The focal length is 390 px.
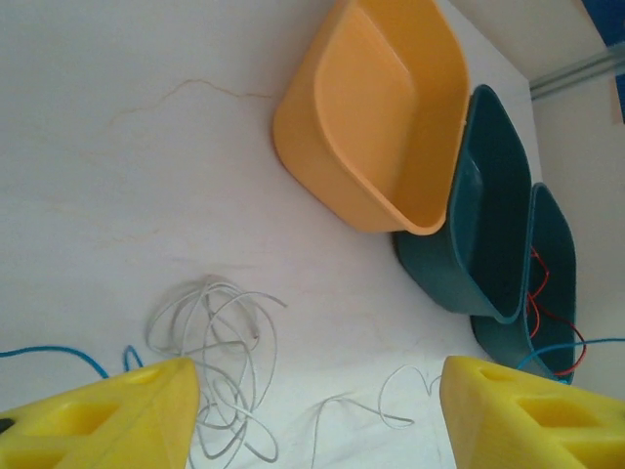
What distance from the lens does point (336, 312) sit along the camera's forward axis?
306 mm

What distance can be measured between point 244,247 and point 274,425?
11.9 cm

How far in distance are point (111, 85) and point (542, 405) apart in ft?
0.80

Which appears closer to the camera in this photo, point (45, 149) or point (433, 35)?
point (45, 149)

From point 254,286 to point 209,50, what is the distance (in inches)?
6.54

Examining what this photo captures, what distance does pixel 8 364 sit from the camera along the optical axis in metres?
0.17

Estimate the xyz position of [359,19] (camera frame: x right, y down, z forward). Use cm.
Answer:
(4.7, -21.6, 38.3)

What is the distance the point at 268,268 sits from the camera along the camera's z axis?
269 millimetres

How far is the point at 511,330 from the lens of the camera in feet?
1.33

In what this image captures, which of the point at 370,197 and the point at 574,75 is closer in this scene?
the point at 370,197

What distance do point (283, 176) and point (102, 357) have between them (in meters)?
0.17

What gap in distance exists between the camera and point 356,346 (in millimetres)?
316

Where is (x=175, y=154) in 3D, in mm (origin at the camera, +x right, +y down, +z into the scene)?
(-85, -49, 236)

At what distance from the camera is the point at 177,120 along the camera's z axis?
9.47 inches

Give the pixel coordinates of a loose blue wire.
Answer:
(58, 349)

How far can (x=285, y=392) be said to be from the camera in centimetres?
26.2

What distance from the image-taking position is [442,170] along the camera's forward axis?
34.5cm

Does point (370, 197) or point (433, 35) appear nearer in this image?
point (370, 197)
